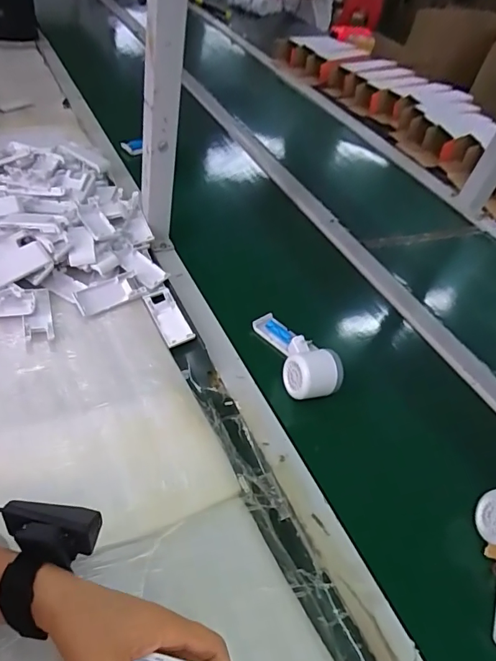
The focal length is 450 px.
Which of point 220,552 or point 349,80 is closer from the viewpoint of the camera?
point 220,552

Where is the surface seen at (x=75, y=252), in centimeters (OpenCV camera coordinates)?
(-25.2, -10.2, 64.7)

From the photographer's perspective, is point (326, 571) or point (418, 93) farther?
point (418, 93)

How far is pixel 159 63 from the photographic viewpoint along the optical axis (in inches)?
26.28

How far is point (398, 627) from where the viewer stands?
0.388 meters

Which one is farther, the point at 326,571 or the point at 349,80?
the point at 349,80

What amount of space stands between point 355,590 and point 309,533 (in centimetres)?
6.8

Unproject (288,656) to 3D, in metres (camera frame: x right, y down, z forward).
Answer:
(0.037, 0.282, 0.340)

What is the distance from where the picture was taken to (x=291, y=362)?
0.579 metres

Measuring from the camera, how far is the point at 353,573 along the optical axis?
41.8 centimetres

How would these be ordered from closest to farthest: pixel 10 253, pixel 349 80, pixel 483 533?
pixel 483 533 → pixel 10 253 → pixel 349 80

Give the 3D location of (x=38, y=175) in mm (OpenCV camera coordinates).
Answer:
(-364, -250, 790)

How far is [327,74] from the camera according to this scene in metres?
1.654

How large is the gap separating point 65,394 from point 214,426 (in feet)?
0.593

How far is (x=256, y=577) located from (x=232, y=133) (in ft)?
3.724

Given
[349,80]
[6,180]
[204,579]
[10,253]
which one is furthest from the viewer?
[349,80]

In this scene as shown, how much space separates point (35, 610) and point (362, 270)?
0.724 meters

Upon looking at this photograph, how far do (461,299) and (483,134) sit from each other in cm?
44.0

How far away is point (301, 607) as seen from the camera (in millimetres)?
375

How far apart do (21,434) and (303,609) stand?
34.2 centimetres

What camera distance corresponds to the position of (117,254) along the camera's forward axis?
0.694 metres

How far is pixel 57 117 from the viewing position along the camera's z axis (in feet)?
3.491

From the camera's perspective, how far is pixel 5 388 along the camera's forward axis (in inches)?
19.41
